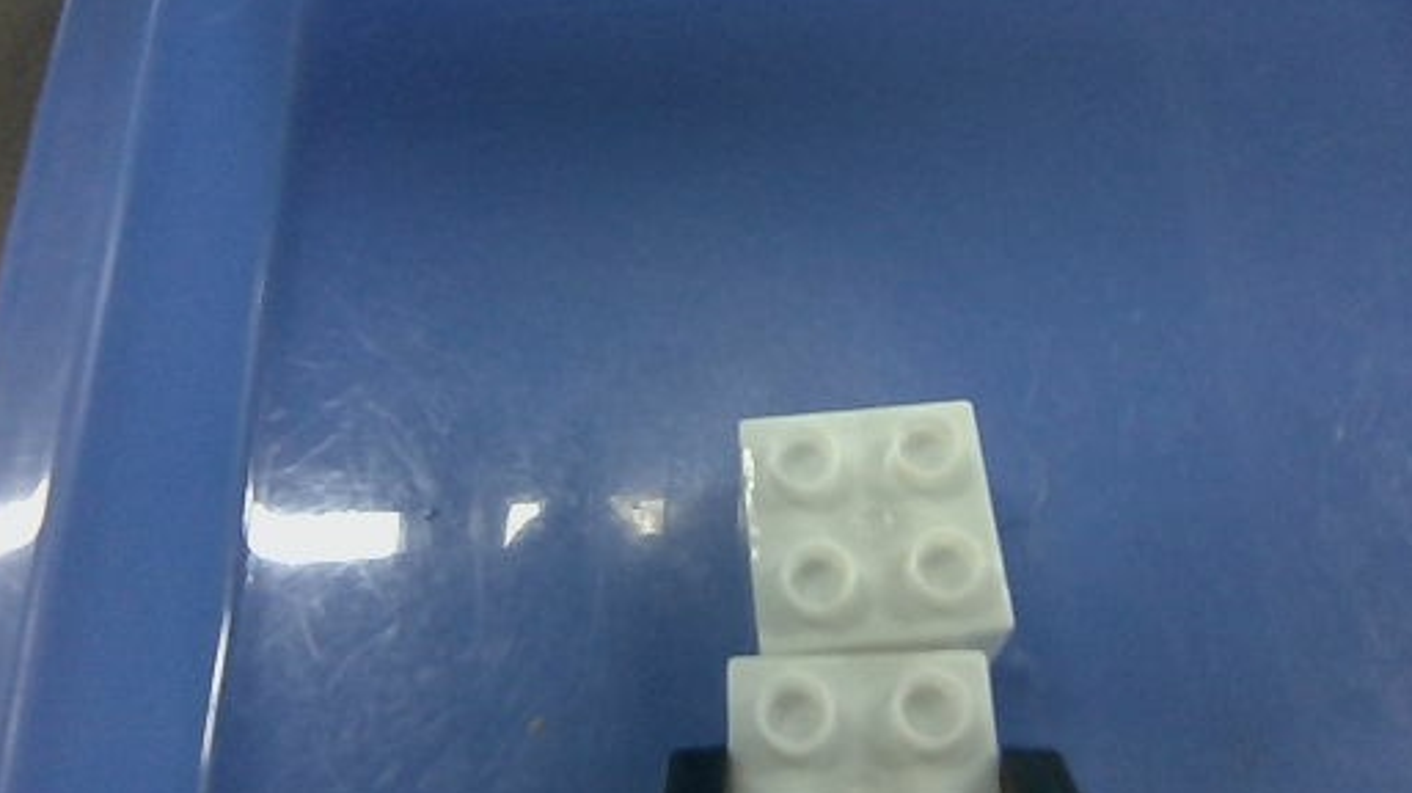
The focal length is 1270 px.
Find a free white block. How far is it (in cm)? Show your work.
Position in the image: (876, 543)
Opposite edges: (749, 544), (996, 522)
Apparent span = √((996 - 749)² + (544 - 522)²) = 248 px
Real span ≈ 3.2 cm
Depth = focal length · real span / apparent span = 1270 · 3.2 / 248 = 16.4 cm
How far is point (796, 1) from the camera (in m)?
0.23
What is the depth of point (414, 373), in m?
0.20
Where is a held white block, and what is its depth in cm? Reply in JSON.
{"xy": [868, 766], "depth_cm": 14.6}
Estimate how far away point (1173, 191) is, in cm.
21.3
